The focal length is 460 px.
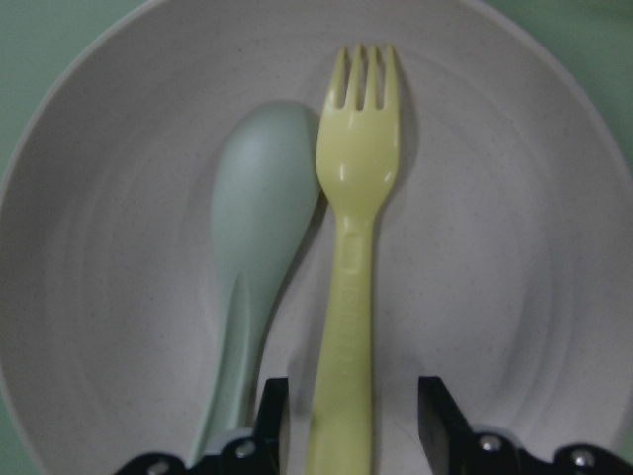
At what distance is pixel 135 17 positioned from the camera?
13.7 cm

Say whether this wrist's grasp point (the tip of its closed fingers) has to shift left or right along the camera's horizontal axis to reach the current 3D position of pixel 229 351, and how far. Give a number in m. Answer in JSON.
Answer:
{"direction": "left", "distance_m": 0.042}

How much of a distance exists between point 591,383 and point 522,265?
0.130 ft

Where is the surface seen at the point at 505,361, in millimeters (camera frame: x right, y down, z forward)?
(62, 40, 151)

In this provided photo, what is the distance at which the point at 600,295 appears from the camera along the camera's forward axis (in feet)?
0.444

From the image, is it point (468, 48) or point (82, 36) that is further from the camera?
point (82, 36)

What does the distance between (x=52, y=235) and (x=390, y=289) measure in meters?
0.116

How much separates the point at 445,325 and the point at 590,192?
0.060m

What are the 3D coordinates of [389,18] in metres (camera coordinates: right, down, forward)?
(0.022, -0.068, 0.141)

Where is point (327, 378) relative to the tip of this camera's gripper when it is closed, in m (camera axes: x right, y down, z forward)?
(-0.009, -0.012, -0.008)

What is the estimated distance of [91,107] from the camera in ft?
0.486

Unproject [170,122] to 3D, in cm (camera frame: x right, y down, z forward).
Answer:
(-5.1, -4.0, 15.8)

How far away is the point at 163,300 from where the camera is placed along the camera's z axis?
16.5 cm

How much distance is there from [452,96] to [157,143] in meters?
0.100

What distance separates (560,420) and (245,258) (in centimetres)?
10.9

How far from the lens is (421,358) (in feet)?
0.511

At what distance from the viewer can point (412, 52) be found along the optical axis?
147 millimetres

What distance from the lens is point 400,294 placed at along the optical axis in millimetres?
156

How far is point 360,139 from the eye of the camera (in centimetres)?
14.4

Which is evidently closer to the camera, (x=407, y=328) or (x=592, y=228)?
(x=592, y=228)

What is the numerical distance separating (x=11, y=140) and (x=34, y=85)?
2.3 centimetres

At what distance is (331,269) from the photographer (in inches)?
6.23

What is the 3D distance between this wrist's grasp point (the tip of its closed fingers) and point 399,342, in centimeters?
2.7
